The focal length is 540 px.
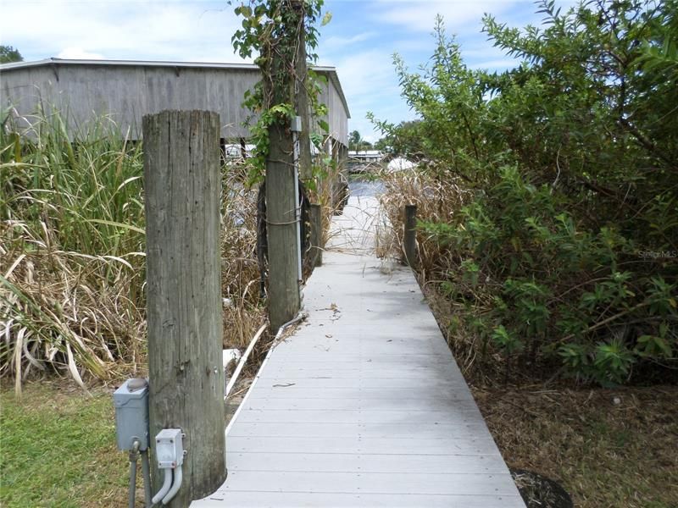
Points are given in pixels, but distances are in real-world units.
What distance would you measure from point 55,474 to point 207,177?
2.04m

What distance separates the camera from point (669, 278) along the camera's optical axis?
3.23 meters

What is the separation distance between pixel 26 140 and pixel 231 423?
4.15 metres

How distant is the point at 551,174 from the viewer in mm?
3814

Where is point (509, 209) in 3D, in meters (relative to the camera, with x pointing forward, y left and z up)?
(3.29, -1.03, 0.27)

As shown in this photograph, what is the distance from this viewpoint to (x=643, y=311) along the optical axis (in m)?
3.29

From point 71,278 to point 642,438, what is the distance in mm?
4389

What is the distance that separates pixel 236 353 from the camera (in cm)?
458

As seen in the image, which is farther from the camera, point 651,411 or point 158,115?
point 651,411

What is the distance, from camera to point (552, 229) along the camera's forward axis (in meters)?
3.40

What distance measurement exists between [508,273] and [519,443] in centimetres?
189

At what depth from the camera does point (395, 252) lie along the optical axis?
7.34 meters

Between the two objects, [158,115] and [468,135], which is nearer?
[158,115]

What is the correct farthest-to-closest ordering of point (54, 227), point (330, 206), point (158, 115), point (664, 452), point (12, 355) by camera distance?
point (330, 206) > point (54, 227) > point (12, 355) > point (664, 452) > point (158, 115)

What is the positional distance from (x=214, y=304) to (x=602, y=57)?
9.71ft

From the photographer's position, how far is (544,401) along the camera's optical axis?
3.78 meters

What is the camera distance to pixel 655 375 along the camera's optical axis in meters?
3.97

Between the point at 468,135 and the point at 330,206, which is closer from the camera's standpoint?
the point at 468,135

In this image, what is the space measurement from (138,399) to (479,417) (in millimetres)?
1796

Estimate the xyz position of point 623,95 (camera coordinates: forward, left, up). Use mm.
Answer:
(3312, -1731, 967)

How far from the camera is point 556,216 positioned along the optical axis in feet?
9.73

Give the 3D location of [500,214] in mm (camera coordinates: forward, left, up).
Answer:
(3668, -1088, 266)

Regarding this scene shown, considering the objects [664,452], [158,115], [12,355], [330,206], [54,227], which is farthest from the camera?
[330,206]
